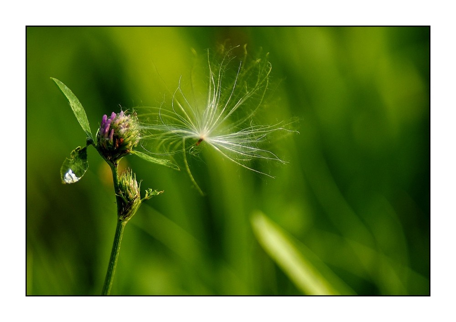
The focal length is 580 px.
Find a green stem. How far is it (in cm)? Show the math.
Position in the image: (116, 236)
Endpoints: (108, 294), (116, 164)
Apparent span = √((116 − 108)² + (294 − 164)²) = 130 px
Real span ≈ 3.9 cm
Distance = focal length × real span ÷ apparent span = 580 × 3.9 ÷ 130 = 17.4 cm
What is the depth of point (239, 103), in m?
0.224
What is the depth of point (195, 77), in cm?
22.5
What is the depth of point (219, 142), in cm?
21.8
